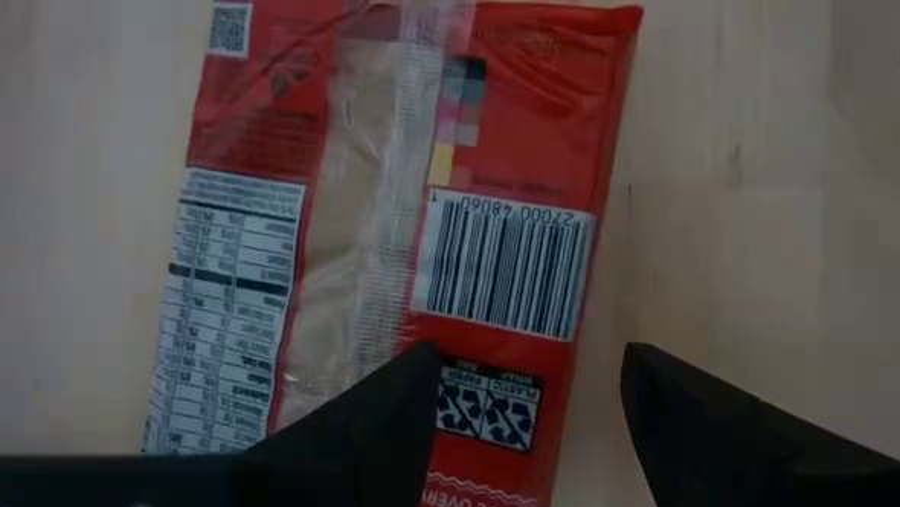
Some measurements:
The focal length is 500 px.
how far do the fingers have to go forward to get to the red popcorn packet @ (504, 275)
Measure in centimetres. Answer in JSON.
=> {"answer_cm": 0.6}
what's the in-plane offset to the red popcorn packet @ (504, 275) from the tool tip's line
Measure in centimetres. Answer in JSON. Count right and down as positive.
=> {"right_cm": -0.7, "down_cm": -1.9}
